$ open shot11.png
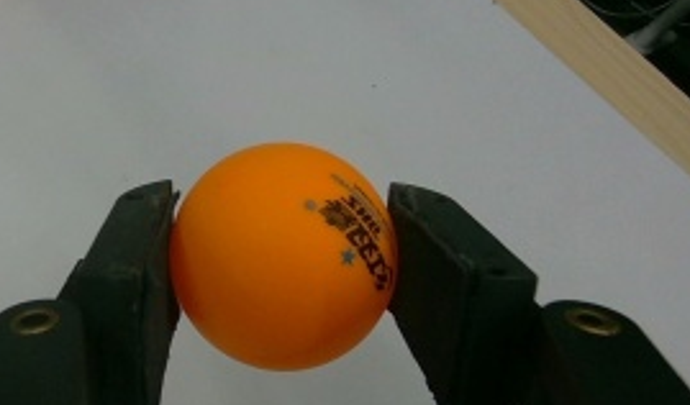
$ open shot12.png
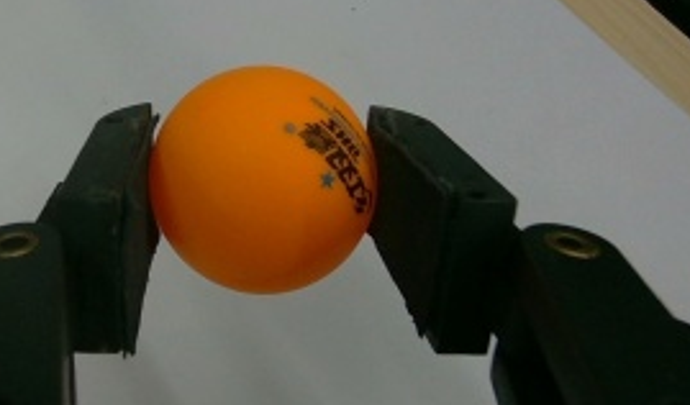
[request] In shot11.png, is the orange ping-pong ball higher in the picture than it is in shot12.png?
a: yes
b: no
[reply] b
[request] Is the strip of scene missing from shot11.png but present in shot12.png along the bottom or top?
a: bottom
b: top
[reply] a
